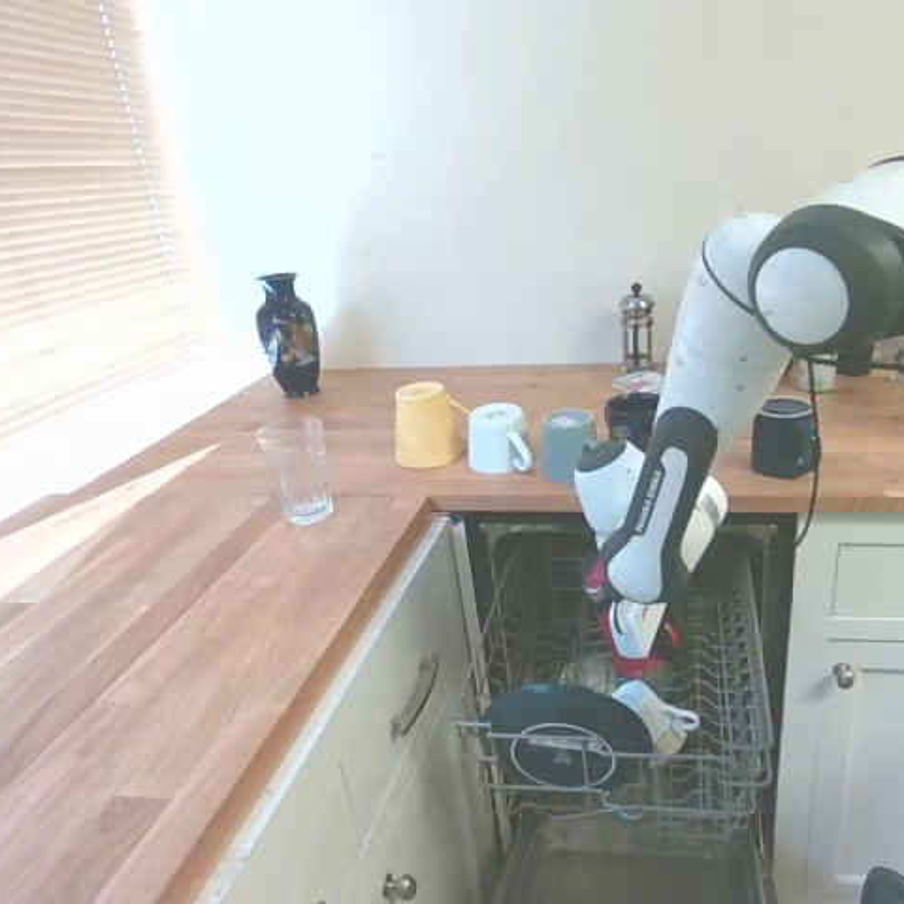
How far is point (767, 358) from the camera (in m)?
0.687
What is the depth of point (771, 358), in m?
0.688
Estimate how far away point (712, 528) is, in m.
0.832
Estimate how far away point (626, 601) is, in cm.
92.1
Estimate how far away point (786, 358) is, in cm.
69.7
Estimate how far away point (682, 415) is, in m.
0.710
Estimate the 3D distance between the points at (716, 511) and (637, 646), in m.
0.204
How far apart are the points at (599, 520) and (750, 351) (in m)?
0.304
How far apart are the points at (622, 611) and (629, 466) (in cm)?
18.3
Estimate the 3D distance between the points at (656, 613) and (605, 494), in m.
0.200
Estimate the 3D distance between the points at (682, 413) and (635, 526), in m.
0.142
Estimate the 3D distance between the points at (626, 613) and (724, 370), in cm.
35.3
